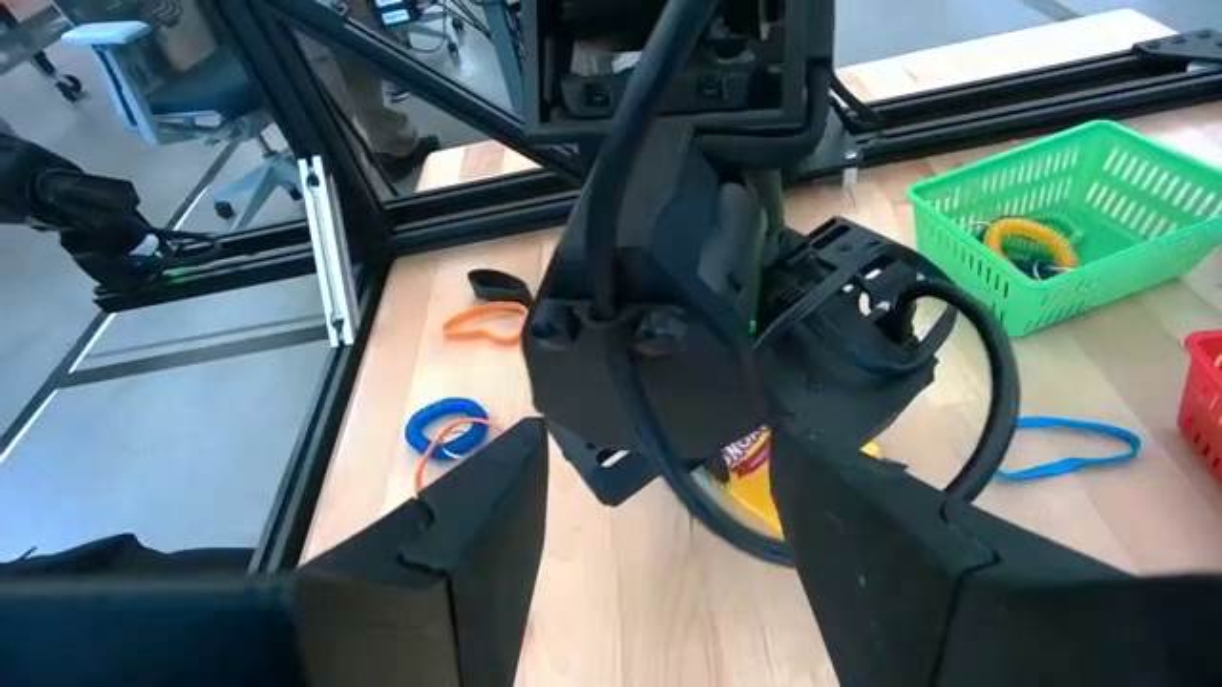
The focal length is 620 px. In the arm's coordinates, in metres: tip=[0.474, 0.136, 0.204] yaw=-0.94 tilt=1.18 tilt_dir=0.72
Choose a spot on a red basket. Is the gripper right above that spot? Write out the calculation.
Red basket: pixel (1203, 384)
Going straight down, the gripper lands: below the image
Error right in the image ≈ 0.230 m
Error up in the image ≈ 0.125 m
Image right, in the arm's axes = (cos(yaw), sin(yaw)) = (cos(-0.94), sin(-0.94)) = (0.590, -0.808)
Image up, in the arm's axes = (-sin(yaw), cos(yaw)) = (0.808, 0.590)
Move = error right · image right + error up · image up = 0.230 · (0.590, -0.808) + 0.125 · (0.808, 0.590) = (0.237, -0.112) m
Goal = tip + move = (0.474, 0.136) + (0.237, -0.112) = (0.711, 0.024) m
Distance to move = √(0.237² + (-0.112)²) = 0.262 m
Lined up (within 0.02 m)? 0.262 ≥ 0.02, so no
